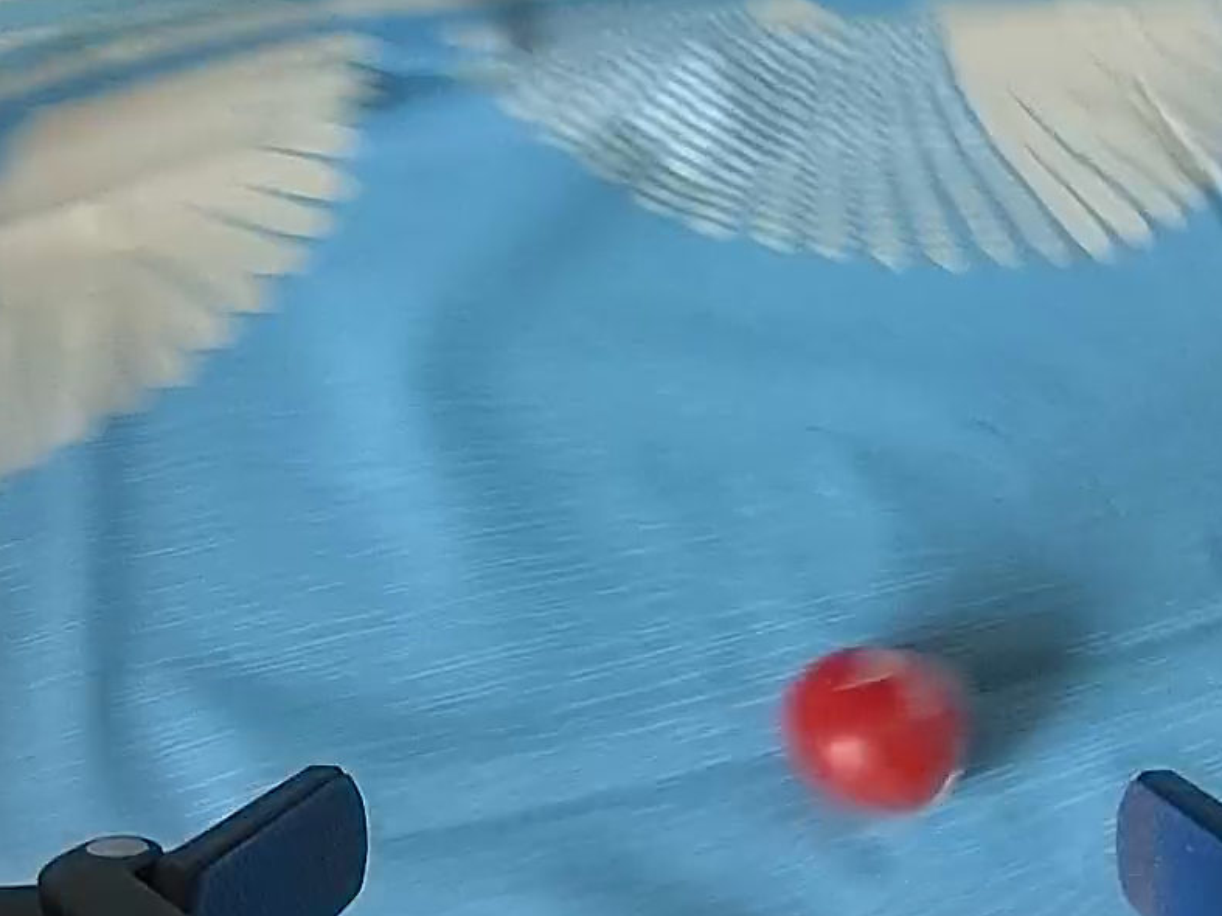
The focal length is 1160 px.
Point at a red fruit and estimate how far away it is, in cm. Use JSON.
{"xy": [871, 722], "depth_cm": 19.8}
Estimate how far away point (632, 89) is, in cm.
32.0
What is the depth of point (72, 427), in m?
0.25
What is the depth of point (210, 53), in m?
0.30
